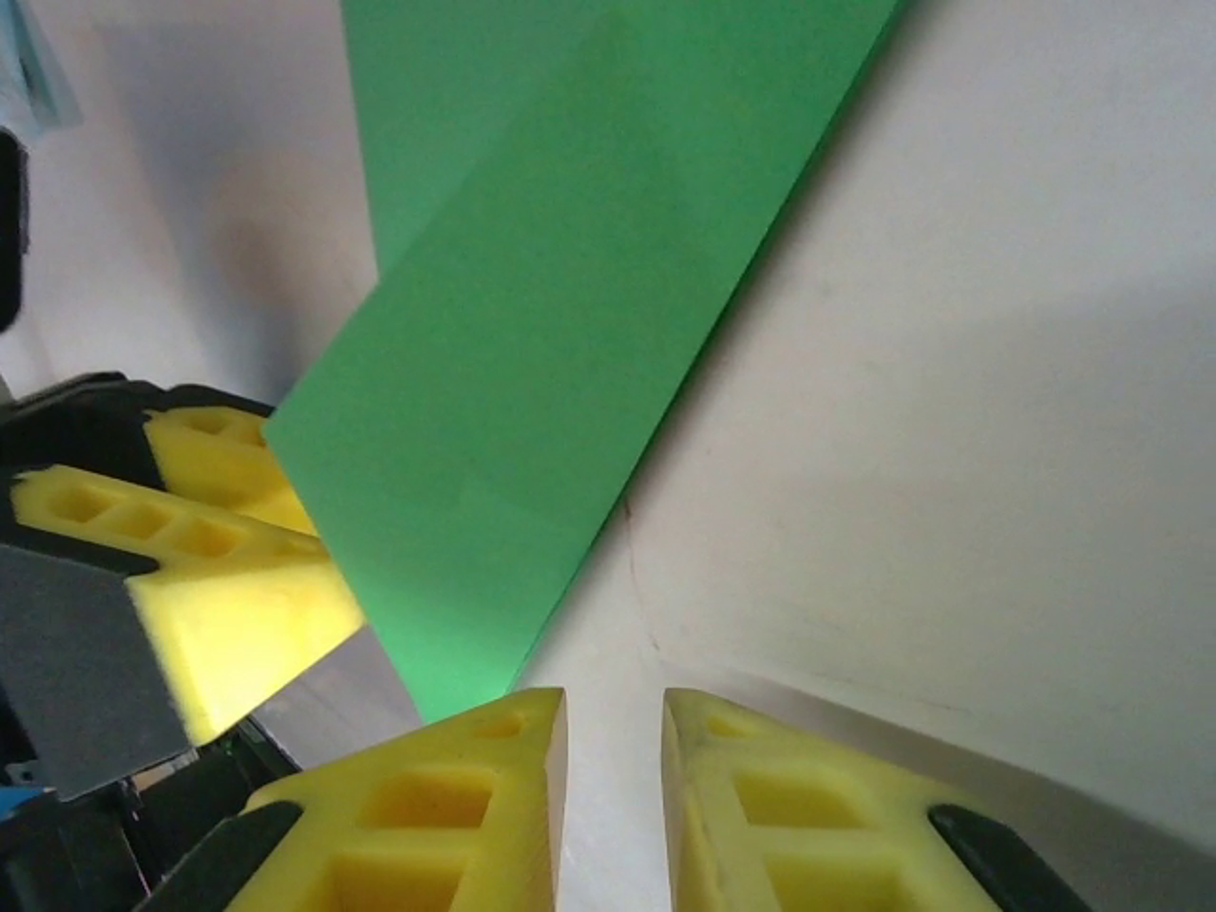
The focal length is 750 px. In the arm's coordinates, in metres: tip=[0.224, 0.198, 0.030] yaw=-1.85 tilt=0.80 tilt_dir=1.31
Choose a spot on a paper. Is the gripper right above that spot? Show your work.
Paper: pixel (567, 342)
Going straight down, the gripper lands at: (720, 644)
Offset right in the image ≈ -0.027 m
Offset up in the image ≈ 0.039 m
Image right, in the arm's axes = (cos(yaw), sin(yaw)) = (cos(-1.85), sin(-1.85)) = (-0.276, -0.961)
Image up, in the arm's axes = (-sin(yaw), cos(yaw)) = (0.961, -0.276)
Move = offset right × image right + offset up × image up = -0.027 × (-0.276, -0.961) + 0.039 × (0.961, -0.276) = (0.045, 0.015) m
Target = tip + move = (0.224, 0.198) + (0.045, 0.015) = (0.269, 0.213) m
Distance to move = √(0.045² + 0.015²) = 0.047 m
Lined up (within 0.02 m)? 0.047 ≥ 0.02, so no
